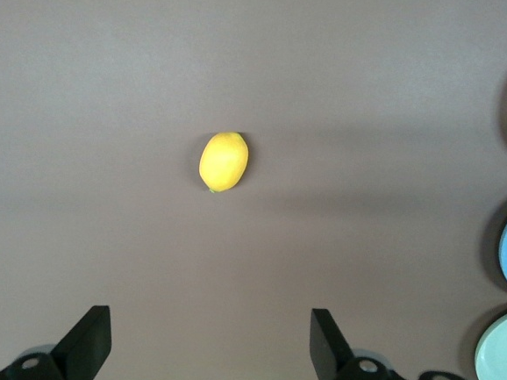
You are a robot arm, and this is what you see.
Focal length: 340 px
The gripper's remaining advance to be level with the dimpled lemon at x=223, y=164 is 29.2 cm.
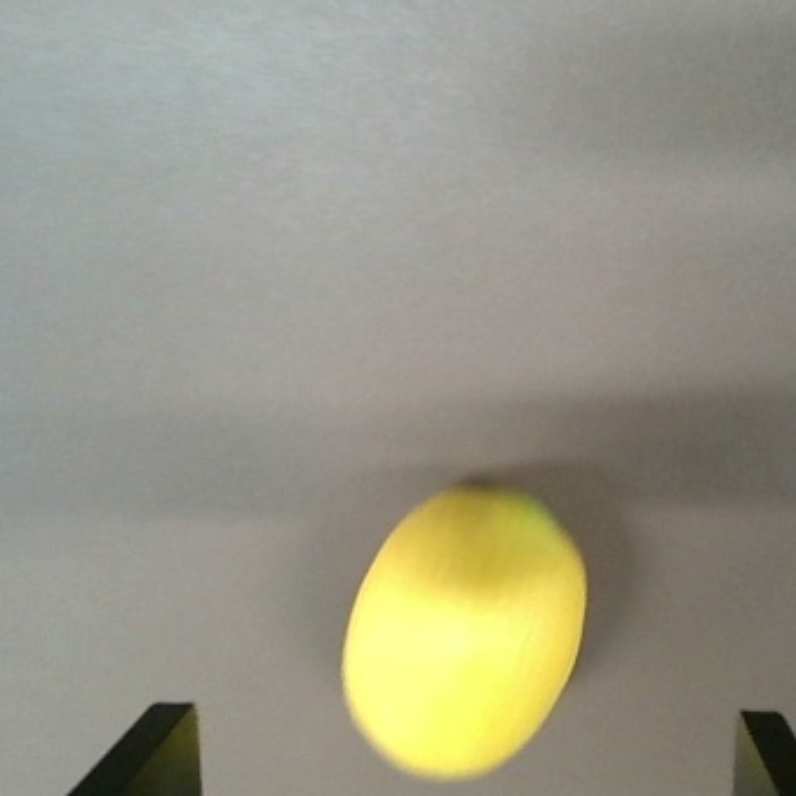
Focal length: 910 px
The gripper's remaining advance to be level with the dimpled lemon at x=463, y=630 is 6.6 cm.
